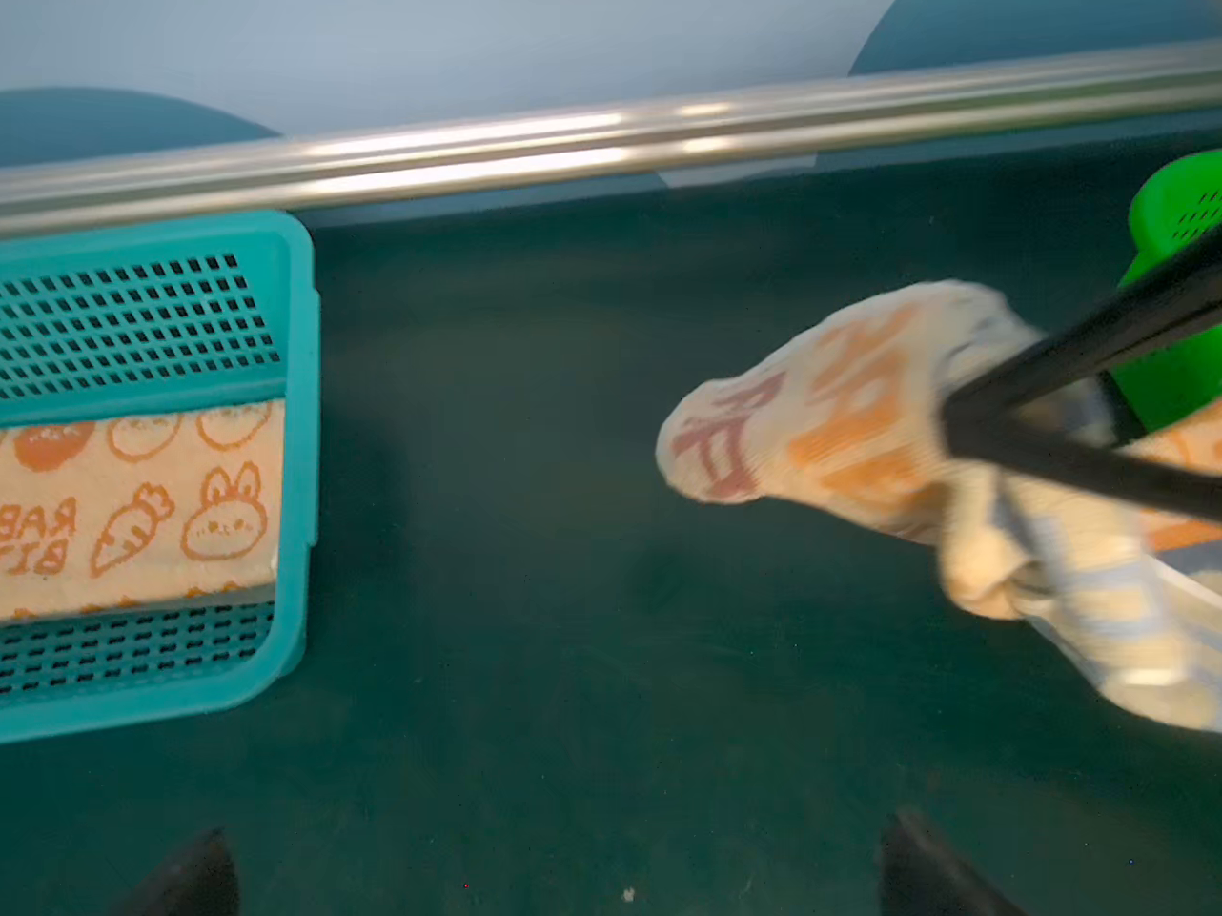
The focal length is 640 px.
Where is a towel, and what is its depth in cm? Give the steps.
Pixel: (87, 517)
Endpoints: (43, 426), (66, 614)
Size in pixels = √((66 − 43)² + (614 − 426)²) = 189 px
Real size ≈ 11.7 cm
Distance from the camera = focal length × real size / size in pixels = 640 × 11.7 / 189 = 39.6 cm
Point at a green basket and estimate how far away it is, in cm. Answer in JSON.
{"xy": [1205, 183], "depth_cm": 36.5}
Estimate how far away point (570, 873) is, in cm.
31.3
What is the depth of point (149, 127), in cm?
45.0
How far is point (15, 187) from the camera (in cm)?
42.7
